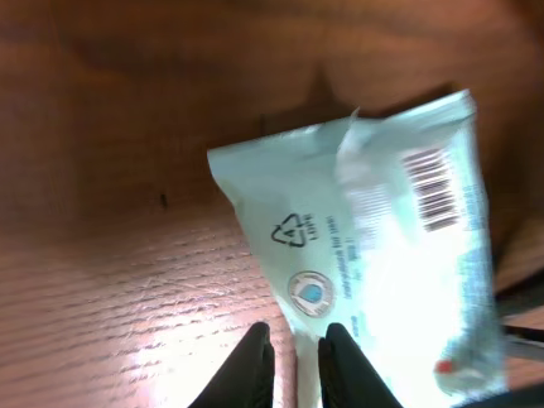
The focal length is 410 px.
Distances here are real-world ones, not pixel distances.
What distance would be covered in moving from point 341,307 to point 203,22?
0.095m

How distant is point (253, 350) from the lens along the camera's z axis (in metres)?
0.078

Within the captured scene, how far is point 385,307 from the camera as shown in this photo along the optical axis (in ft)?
0.417

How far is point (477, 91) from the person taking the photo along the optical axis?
14.6 centimetres

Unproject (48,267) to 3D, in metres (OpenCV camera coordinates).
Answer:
(-0.066, 0.019, 0.125)

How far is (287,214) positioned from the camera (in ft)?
0.401

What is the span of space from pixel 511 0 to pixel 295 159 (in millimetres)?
102

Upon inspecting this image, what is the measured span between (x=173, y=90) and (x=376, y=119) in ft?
0.221

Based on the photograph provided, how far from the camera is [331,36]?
131 mm

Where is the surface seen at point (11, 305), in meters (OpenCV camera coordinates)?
(-0.077, 0.030, 0.125)

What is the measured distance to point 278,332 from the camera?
0.145 meters

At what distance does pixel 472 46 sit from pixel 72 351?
170mm

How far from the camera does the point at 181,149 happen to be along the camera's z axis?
5.02 inches

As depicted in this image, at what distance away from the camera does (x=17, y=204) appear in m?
0.120

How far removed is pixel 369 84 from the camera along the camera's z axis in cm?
13.7

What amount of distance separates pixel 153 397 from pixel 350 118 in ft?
0.374

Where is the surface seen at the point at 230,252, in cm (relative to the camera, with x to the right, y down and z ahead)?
(-1.4, 1.6, 13.6)

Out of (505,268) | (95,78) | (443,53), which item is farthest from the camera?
(505,268)

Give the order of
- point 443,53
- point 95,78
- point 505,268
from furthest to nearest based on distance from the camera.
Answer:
point 505,268 > point 443,53 > point 95,78

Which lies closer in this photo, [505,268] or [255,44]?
[255,44]

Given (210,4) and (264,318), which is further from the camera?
(264,318)

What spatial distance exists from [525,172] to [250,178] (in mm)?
111
